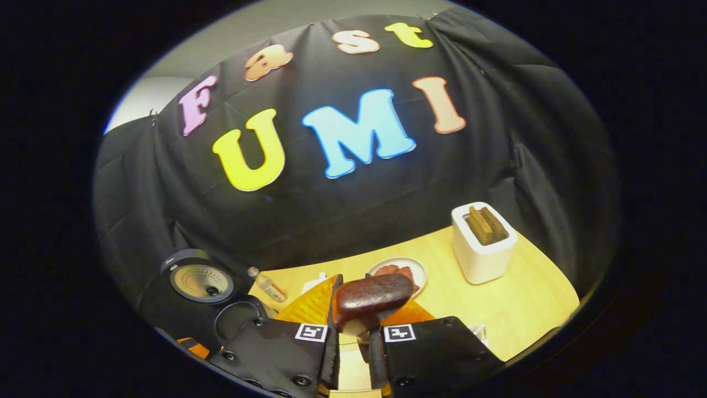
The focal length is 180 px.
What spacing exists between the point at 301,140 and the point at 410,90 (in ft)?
1.60

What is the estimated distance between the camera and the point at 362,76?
1.723 feet

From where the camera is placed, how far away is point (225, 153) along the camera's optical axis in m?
0.55

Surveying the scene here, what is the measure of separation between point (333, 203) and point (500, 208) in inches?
30.82

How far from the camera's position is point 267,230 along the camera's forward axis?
2.274 ft

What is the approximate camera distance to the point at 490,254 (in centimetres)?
27.9

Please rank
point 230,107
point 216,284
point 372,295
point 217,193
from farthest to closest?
point 217,193 → point 230,107 → point 216,284 → point 372,295

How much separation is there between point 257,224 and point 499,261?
2.776ft

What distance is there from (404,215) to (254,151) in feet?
2.18

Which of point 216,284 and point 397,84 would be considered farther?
point 397,84

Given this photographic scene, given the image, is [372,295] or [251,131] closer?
[372,295]

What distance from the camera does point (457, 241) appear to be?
1.454ft

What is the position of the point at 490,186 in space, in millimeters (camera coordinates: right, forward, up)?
(653, 671, 91)

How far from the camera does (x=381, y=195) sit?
67.7 cm

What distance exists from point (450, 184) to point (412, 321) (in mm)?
727

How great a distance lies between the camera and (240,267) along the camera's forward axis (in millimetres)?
737

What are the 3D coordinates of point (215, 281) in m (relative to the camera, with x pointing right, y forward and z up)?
(-0.404, 0.343, -0.256)

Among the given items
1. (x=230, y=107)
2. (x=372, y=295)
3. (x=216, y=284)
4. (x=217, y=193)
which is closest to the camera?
(x=372, y=295)

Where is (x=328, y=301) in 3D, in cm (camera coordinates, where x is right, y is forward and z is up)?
(-1.7, 9.6, -7.1)

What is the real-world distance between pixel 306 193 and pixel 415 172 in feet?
1.41

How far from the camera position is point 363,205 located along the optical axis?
687 mm

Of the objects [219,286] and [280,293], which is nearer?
[219,286]

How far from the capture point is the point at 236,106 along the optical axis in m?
0.50
